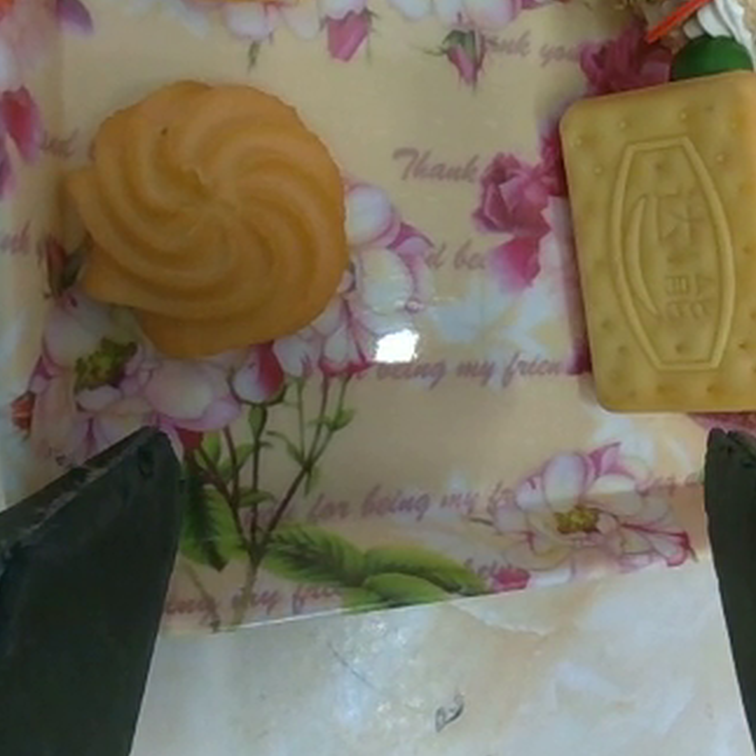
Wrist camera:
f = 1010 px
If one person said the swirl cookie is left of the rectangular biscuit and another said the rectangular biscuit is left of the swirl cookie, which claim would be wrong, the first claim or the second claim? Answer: the second claim
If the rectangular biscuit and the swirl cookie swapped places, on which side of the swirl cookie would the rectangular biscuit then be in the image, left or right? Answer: left
